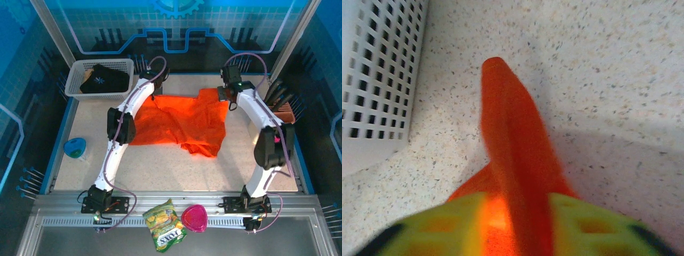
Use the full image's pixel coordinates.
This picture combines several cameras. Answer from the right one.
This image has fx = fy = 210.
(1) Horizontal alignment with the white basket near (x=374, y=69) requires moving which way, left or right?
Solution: left
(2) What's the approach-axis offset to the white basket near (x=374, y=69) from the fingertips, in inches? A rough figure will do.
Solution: 3
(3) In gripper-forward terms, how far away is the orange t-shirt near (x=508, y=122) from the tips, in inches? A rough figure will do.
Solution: 3
